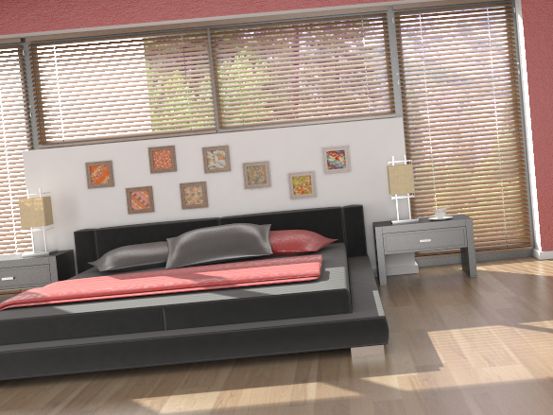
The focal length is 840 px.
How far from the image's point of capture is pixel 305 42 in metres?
6.67

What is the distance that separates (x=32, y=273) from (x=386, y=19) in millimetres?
3270

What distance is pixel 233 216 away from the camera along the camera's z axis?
6297 millimetres

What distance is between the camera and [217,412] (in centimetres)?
338

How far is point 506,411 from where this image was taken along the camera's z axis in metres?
2.99

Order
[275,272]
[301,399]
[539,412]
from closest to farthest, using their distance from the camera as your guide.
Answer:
1. [539,412]
2. [301,399]
3. [275,272]

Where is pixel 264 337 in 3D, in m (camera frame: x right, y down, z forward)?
(-0.06, 0.62, 4.02)

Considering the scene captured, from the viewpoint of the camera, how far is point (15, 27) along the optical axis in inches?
260

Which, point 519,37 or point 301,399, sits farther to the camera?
point 519,37

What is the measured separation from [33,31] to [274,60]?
1852 mm

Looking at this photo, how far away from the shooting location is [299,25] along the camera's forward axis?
667 centimetres

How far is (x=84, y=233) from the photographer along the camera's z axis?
20.9 ft

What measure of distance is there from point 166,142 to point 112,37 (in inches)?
39.5

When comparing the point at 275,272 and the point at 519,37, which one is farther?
the point at 519,37

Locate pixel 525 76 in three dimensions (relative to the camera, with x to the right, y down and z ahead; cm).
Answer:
(194, -103, 639)

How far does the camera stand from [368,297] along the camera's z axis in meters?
4.52

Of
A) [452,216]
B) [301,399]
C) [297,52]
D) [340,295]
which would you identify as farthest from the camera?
[297,52]

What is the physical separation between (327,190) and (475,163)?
4.00ft

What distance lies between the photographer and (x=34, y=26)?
21.6 ft

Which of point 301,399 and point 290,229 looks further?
point 290,229

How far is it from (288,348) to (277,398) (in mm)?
552

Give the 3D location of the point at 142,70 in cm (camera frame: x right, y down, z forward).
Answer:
(-106, -109, 674)

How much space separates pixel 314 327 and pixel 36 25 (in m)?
3.82
